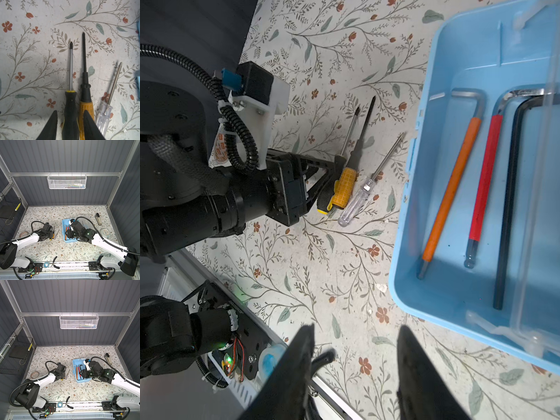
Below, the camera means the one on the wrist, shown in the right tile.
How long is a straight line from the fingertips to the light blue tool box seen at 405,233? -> approximately 0.143 meters
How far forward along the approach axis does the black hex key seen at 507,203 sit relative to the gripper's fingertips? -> approximately 0.148 meters
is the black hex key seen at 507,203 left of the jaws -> nope
